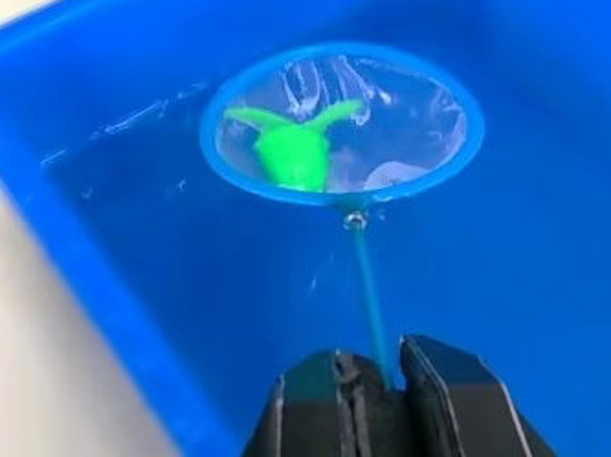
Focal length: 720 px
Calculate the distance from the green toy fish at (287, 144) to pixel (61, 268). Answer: 0.065 meters
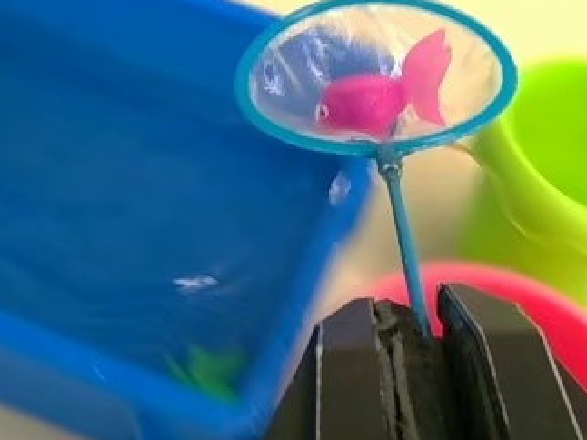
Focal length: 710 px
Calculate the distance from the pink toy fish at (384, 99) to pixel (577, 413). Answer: 0.136 meters
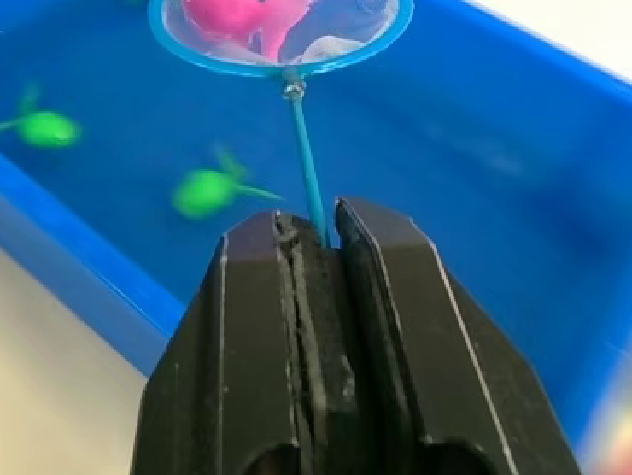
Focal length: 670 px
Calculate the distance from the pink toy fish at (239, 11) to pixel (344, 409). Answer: 0.148 meters
